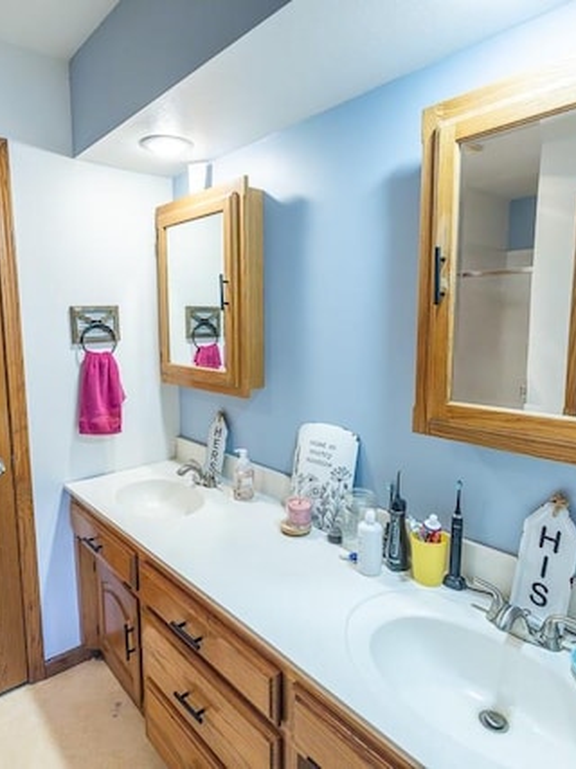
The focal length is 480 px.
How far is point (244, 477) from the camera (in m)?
1.748
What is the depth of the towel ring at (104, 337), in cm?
192.7
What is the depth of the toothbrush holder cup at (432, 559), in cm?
117.8
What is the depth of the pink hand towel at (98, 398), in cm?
191.8
